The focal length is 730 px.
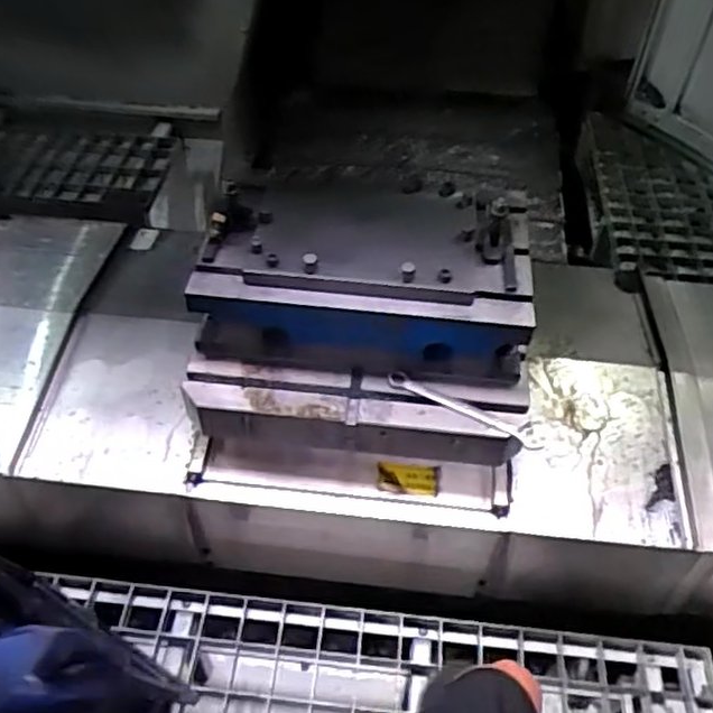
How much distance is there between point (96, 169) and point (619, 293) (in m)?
1.45

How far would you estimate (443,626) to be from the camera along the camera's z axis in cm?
125.6

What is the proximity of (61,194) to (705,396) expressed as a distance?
172.3 centimetres

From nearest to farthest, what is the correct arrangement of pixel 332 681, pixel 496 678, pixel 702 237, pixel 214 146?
pixel 496 678
pixel 332 681
pixel 702 237
pixel 214 146

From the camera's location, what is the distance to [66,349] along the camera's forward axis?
149.8cm

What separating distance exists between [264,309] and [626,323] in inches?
31.47

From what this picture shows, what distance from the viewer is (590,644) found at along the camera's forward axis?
4.069ft

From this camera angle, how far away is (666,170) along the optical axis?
2102 millimetres

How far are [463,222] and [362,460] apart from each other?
46.6cm

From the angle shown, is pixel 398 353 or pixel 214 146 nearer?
pixel 398 353

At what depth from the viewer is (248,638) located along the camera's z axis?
1.28 metres

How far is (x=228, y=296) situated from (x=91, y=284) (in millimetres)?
541

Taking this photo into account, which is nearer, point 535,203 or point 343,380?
point 343,380

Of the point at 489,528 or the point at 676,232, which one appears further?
the point at 676,232

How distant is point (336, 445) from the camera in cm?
130.6

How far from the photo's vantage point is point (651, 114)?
7.328 ft

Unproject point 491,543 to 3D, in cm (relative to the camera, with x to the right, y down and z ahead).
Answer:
(26.0, 35.9, 141.0)

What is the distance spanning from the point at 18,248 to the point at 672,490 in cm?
145.9

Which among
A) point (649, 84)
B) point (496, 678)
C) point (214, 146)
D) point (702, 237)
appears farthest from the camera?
point (214, 146)

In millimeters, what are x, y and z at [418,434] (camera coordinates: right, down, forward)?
(105, 132, 1237)

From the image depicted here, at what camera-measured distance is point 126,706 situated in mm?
1030

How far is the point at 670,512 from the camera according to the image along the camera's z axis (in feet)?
4.22

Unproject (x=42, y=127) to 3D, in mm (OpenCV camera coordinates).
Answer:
(-948, -691, 2200)
